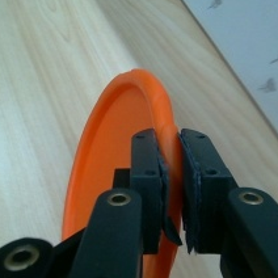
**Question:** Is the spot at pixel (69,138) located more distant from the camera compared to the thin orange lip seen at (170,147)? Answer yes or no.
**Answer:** yes

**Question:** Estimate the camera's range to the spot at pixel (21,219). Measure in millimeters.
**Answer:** 220 millimeters or so.

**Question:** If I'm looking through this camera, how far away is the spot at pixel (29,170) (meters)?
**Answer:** That's 0.237 meters.

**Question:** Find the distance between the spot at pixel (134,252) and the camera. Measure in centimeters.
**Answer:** The depth is 5.6 centimeters.

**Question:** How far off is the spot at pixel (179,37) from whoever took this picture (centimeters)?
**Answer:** It's 30.0 centimeters away.

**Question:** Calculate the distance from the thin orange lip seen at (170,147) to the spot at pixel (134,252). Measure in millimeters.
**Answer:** Around 52 millimeters.

